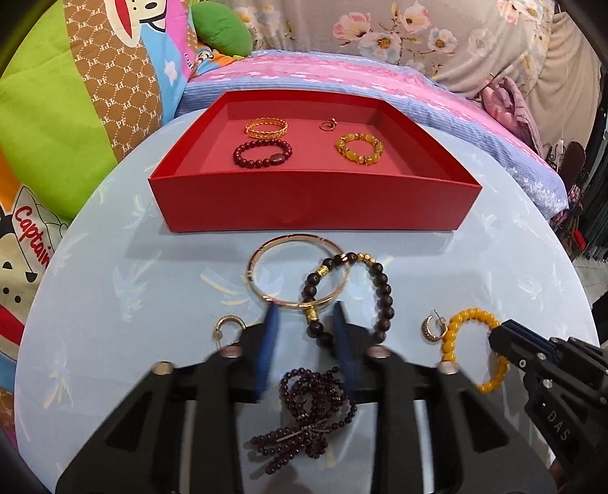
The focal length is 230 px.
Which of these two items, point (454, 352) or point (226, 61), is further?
point (226, 61)

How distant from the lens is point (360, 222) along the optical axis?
0.533 ft

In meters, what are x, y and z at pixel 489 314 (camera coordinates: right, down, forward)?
(0.136, 0.049, 0.126)

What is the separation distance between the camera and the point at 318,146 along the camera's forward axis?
257 mm

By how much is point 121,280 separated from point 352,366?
0.514ft

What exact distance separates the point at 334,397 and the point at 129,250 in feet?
0.561

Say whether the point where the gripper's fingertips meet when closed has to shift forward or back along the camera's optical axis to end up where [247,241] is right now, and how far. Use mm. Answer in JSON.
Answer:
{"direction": "forward", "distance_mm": 28}

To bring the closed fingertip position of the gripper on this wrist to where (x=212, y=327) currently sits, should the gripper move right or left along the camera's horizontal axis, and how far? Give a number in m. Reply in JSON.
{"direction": "left", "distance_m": 0.051}

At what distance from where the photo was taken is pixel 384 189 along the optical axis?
0.456 ft

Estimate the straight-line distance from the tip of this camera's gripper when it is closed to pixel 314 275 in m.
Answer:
0.021

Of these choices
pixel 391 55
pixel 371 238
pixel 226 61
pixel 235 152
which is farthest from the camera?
pixel 391 55

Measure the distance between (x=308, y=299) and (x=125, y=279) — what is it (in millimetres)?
128

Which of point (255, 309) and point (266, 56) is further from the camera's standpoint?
point (266, 56)

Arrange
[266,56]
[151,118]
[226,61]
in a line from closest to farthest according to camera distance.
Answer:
[151,118]
[226,61]
[266,56]

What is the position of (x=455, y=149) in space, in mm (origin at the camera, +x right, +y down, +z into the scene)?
(267, -171, 323)

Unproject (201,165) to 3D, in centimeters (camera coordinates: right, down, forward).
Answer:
(-10.5, -8.4, 21.3)

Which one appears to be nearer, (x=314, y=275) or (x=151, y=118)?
(x=314, y=275)

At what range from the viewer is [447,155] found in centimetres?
17.8

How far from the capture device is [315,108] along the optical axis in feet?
0.996

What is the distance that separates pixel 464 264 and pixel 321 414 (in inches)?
6.15

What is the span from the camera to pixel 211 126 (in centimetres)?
23.3

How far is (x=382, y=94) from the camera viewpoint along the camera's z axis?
0.395m

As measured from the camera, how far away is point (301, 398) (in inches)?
3.75

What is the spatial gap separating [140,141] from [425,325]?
417 mm

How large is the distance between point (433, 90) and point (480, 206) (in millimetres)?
889

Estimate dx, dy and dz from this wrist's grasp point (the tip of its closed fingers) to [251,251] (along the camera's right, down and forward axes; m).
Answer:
(-0.035, -0.032, 0.023)

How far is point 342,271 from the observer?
149 mm
